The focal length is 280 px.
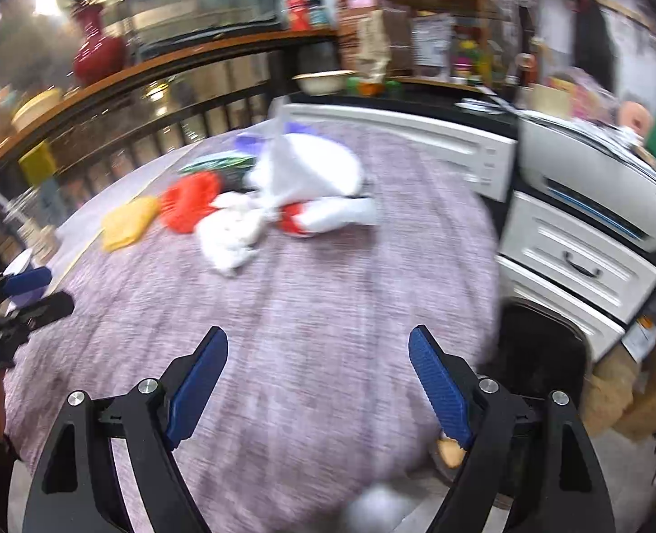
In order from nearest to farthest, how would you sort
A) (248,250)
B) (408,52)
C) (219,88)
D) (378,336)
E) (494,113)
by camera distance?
(378,336)
(248,250)
(494,113)
(408,52)
(219,88)

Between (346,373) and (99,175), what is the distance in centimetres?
144.5

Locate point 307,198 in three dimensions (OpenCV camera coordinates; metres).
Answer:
(-0.018, -0.060, 0.240)

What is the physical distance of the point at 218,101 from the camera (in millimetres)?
1200

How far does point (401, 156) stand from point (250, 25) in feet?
2.82

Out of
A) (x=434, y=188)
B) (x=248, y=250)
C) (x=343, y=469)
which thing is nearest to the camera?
(x=343, y=469)

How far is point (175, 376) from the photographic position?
75mm

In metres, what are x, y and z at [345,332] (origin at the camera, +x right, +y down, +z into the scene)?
(0.012, 0.042, 0.176)

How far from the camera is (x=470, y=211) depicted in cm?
25.9

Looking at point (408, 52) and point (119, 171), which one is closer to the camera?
point (408, 52)

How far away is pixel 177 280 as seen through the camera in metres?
0.23

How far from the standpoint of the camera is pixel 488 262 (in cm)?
20.4

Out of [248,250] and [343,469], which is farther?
[248,250]

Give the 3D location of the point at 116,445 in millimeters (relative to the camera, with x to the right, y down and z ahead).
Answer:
(-137, 120, 113)

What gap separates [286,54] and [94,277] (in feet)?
4.59

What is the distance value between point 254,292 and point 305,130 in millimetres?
256

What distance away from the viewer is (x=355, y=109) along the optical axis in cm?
65.6

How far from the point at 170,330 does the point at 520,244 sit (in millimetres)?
670

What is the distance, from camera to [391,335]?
16.9 centimetres

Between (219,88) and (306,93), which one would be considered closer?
(306,93)

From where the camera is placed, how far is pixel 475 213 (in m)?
0.26

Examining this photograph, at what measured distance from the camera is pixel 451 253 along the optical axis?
21.7cm

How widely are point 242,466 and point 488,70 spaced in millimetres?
955
